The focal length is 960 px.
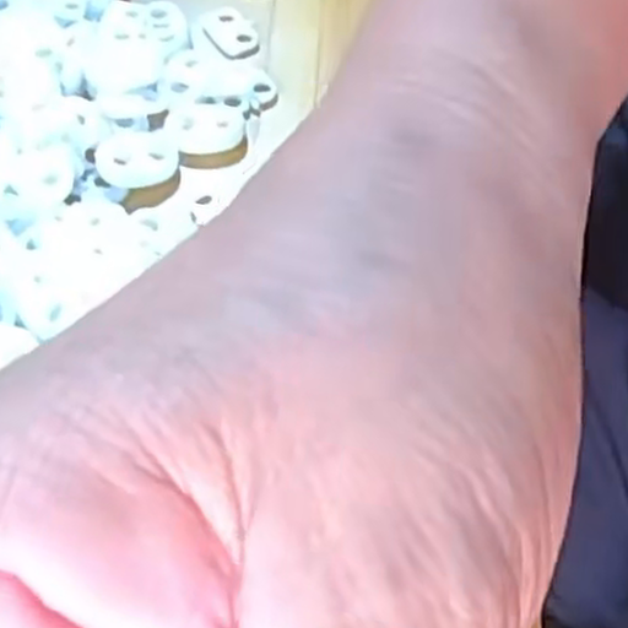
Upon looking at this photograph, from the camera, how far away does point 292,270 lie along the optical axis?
9.9 centimetres

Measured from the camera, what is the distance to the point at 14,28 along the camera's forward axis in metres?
0.262

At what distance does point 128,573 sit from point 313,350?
0.087 feet

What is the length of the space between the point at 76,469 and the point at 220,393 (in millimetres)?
15

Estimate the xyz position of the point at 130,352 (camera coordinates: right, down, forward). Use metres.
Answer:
(-0.018, 0.004, 0.092)

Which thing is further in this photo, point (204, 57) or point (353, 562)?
point (204, 57)

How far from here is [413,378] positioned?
9.5 cm

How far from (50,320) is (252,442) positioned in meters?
0.140

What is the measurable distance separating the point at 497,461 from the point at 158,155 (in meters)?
0.179

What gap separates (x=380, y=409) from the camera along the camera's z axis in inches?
3.65

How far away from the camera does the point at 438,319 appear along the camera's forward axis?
99 mm

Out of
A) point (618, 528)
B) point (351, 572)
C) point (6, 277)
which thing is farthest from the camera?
point (618, 528)

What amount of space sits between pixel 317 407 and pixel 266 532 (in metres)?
0.012

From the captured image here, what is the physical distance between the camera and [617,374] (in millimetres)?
317

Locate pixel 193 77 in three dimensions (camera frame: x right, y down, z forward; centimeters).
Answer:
(-3.4, -6.7, 26.7)

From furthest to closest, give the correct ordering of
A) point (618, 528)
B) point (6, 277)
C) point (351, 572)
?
point (618, 528) > point (6, 277) > point (351, 572)

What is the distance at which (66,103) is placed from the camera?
0.822 feet

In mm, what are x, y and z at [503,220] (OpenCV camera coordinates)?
(22, -11, 112)

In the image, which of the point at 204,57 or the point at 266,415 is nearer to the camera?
the point at 266,415

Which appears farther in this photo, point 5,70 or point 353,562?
point 5,70

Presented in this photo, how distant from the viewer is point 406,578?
0.289 feet

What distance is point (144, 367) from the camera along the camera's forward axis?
91 millimetres
